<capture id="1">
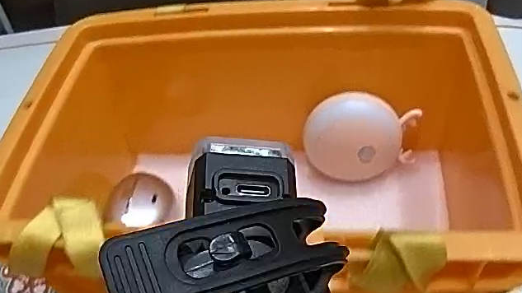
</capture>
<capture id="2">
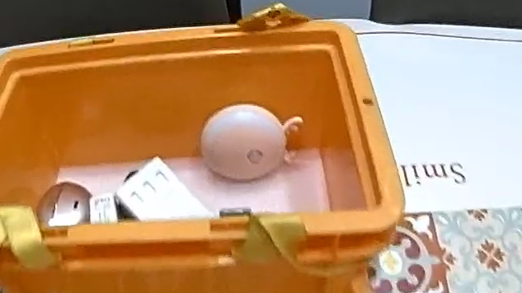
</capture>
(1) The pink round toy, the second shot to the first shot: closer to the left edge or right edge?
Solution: right edge
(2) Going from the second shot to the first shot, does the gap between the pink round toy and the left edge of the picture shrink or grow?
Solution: grow
